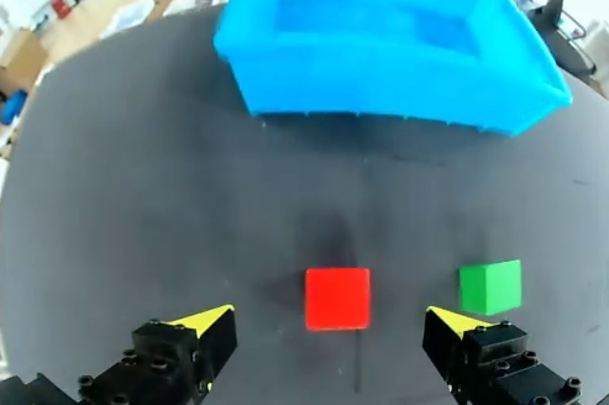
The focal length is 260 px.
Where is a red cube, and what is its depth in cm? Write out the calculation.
Pixel: (337, 299)
Edge pixels: (304, 300), (371, 300)
Apparent size = 371 - 304 = 67 px
Actual size ~ 3.1 cm
Distance = focal length * actual size / apparent size = 260 * 3.1 / 67 = 12.0 cm
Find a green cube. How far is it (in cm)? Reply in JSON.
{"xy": [491, 287], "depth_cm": 12.2}
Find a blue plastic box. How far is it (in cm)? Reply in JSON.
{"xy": [387, 50], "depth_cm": 10.5}
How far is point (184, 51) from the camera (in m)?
0.175
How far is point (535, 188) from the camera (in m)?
0.171
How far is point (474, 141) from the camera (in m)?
0.173
